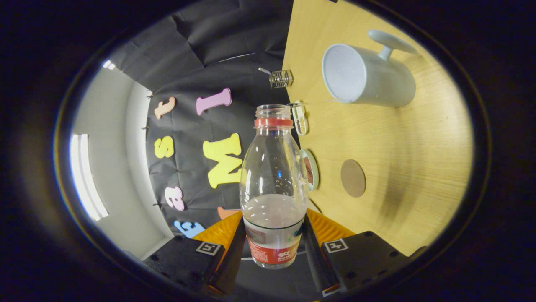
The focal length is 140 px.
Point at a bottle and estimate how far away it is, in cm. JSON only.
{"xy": [274, 191], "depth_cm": 9.9}
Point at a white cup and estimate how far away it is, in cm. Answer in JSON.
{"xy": [367, 79], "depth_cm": 7.5}
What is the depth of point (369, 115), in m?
0.223
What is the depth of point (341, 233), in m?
0.083
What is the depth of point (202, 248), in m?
0.061
